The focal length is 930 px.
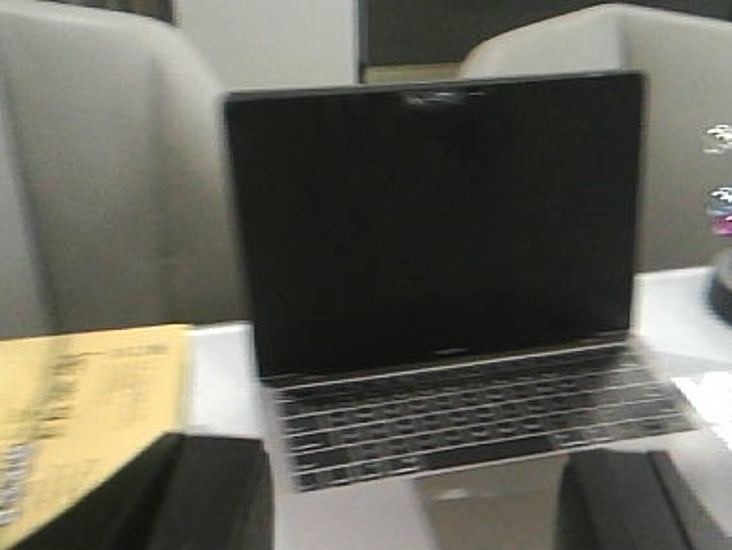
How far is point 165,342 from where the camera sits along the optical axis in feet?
2.011

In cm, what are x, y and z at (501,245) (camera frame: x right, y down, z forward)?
(9.9, -2.1, 67.3)

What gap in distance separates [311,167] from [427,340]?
0.523 ft

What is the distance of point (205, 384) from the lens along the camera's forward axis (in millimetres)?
688

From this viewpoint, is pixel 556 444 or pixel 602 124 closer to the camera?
pixel 556 444

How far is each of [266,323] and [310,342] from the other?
3.5 cm

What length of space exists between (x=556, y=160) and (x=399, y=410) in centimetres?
21.0

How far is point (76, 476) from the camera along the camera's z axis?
511 mm

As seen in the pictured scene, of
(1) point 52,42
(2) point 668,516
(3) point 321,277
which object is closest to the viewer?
(2) point 668,516

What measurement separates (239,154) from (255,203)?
3.5cm

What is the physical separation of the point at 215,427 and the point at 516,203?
0.264 metres

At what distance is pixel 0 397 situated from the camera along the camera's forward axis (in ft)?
1.887

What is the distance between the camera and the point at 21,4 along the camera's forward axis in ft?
3.131

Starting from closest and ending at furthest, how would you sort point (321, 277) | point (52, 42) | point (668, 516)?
point (668, 516), point (321, 277), point (52, 42)

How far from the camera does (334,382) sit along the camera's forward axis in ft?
2.202

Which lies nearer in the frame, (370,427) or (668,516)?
(668,516)

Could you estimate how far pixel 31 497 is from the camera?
0.499 meters

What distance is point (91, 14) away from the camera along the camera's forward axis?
0.962 meters

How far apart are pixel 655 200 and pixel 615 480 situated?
915 mm

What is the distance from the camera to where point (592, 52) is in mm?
972

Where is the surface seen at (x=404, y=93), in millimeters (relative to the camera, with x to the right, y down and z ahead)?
(26, -120, 619)

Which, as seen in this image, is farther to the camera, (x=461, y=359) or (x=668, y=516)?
(x=461, y=359)

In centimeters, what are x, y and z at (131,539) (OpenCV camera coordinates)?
(-2.3, 2.6, 9.2)
